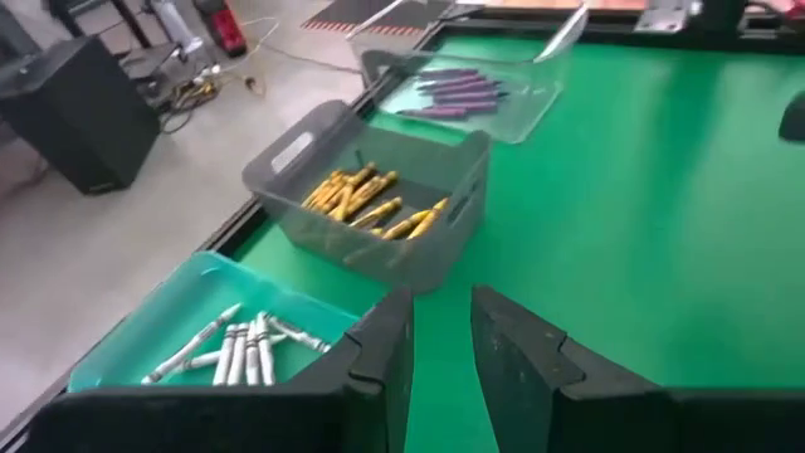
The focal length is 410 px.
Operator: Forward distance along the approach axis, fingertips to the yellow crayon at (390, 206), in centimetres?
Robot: 29.3 cm
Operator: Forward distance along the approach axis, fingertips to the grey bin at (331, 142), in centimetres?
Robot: 35.3 cm
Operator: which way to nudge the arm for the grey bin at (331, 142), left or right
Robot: left
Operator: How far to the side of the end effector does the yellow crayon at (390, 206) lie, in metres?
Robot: left 0.027 m
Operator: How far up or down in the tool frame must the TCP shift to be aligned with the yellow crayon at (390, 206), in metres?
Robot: down 0.062 m
